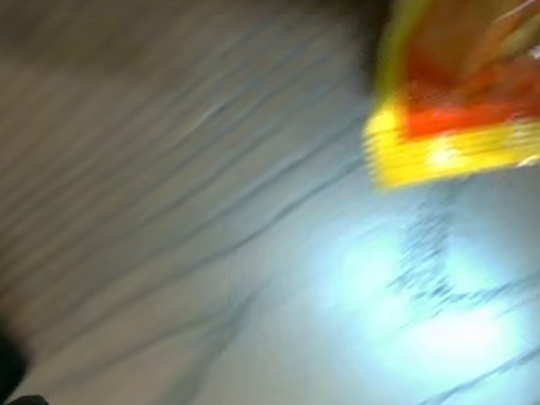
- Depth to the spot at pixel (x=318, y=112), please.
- About 15.6 cm
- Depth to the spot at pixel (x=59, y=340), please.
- About 19.2 cm
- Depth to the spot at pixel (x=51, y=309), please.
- About 18.9 cm
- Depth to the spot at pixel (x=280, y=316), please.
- About 17.9 cm
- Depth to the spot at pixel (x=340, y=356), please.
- About 18.1 cm
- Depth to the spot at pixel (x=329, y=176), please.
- About 16.2 cm
